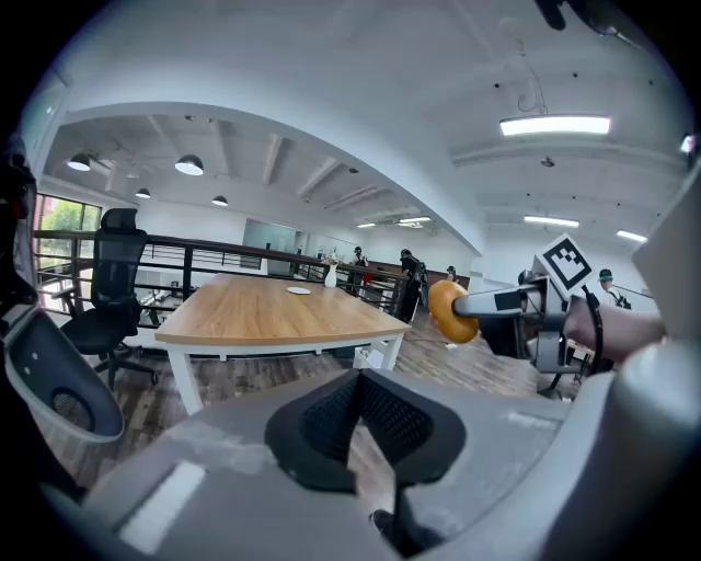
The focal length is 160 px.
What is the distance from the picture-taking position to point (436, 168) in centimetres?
236.7

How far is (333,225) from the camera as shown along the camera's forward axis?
6423 millimetres

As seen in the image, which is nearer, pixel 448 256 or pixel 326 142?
pixel 326 142

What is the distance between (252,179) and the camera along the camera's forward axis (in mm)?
4872

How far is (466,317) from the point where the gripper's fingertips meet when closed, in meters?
0.15

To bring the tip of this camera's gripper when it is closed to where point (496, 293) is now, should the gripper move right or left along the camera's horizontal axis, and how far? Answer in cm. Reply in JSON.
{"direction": "right", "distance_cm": 16.3}

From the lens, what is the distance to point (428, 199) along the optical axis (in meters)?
2.32

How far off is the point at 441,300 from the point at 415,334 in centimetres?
298.1

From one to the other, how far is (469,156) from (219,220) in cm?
743.0

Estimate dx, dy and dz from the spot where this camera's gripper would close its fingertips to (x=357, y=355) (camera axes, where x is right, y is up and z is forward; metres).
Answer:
(0.037, -0.643, 1.390)

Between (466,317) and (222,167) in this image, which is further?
(222,167)

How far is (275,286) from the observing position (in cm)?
107.5

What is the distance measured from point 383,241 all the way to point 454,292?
21.584 ft

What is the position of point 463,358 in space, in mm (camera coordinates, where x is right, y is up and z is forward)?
(1667, -1145, 2082)

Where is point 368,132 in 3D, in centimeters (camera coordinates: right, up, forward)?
(19.0, 183.1, 158.6)

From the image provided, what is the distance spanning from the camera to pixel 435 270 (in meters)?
5.29

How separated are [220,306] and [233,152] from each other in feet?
18.32

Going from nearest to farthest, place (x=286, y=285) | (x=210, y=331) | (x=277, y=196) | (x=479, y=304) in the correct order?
(x=479, y=304), (x=210, y=331), (x=286, y=285), (x=277, y=196)

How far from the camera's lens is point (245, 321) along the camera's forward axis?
501mm

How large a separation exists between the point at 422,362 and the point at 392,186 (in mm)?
2344

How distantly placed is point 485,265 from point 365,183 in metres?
4.36

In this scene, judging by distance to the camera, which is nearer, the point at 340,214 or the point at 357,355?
the point at 357,355

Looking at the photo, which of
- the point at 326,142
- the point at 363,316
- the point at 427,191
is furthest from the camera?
the point at 427,191

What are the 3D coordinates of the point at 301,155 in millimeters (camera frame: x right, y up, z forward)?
(-1370, 3434, 3678)

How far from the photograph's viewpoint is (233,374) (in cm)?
105.8

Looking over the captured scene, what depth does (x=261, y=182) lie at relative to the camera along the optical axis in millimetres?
5077

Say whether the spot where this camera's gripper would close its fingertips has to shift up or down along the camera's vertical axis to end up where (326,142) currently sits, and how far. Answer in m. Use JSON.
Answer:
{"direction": "up", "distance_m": 1.457}
